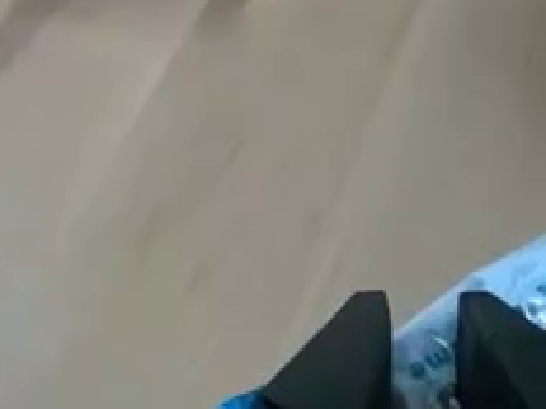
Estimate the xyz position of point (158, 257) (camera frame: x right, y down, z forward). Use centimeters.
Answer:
(-1.6, 0.8, 12.0)

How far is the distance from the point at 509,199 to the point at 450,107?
0.019 metres

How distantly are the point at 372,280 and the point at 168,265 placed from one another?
0.029 m

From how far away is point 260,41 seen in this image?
139 mm

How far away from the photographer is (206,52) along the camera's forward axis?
14.0 cm

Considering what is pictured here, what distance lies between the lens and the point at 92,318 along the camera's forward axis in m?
0.117

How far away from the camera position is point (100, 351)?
0.375 feet

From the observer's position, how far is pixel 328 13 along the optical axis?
13.9 centimetres

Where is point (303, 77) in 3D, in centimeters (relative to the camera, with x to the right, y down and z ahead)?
(0.5, -2.1, 13.3)

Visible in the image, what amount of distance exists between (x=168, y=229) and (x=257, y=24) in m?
0.041

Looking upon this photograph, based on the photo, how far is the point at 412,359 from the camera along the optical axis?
9.9 centimetres

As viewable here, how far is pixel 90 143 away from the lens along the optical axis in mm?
134

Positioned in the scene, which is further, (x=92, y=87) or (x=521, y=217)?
(x=92, y=87)

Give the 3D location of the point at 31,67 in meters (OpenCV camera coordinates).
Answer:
(-0.041, -0.024, 0.147)

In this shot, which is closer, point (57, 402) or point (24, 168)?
point (57, 402)

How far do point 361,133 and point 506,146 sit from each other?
2.2cm

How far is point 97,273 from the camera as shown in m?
0.121

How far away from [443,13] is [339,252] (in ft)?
0.154

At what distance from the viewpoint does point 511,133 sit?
0.389 feet

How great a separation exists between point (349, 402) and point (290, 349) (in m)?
0.035
